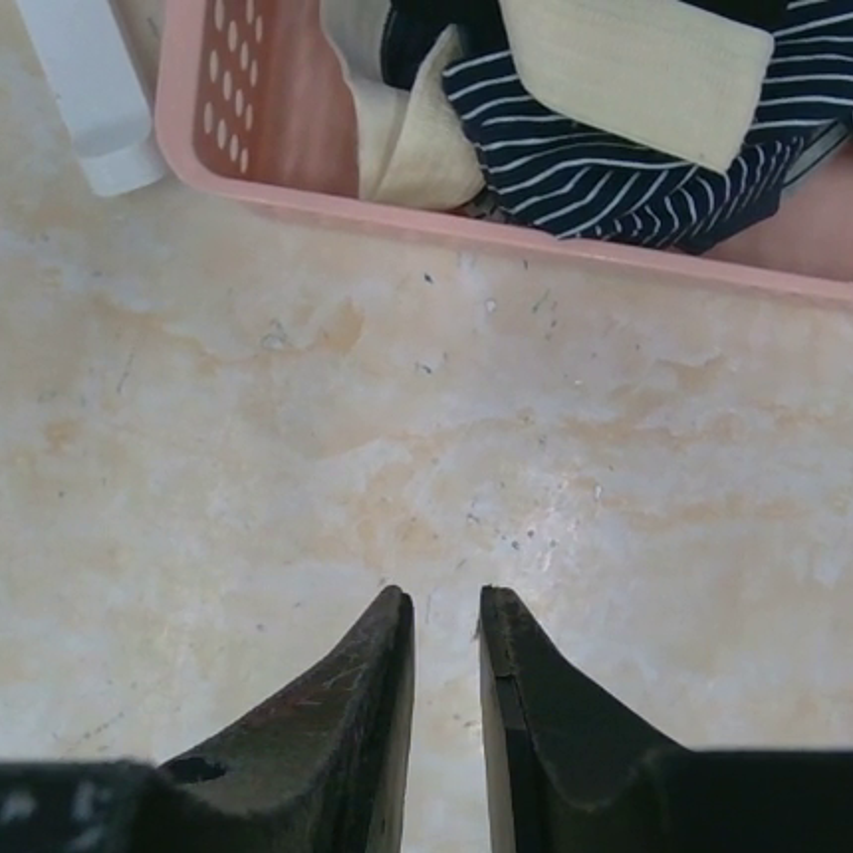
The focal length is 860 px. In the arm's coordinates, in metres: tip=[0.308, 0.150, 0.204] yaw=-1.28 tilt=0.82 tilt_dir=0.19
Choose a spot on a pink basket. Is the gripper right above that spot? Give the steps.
Pink basket: pixel (625, 243)
Where the gripper would land: (404, 505)
Gap right in the picture ≈ 0.064 m
Gap up in the picture ≈ 0.087 m
Picture right, in the arm's axes = (cos(yaw), sin(yaw)) = (cos(-1.28), sin(-1.28)) = (0.287, -0.958)
Picture up, in the arm's axes = (-sin(yaw), cos(yaw)) = (0.958, 0.287)
Move = gap right × picture right + gap up × picture up = 0.064 × (0.287, -0.958) + 0.087 × (0.958, 0.287) = (0.102, -0.036) m
New position = tip + move = (0.308, 0.150) + (0.102, -0.036) = (0.410, 0.114) m
Length of the move = √(0.102² + (-0.036)²) = 0.108 m
Lined up (within 0.02 m)? 0.108 ≥ 0.02, so no
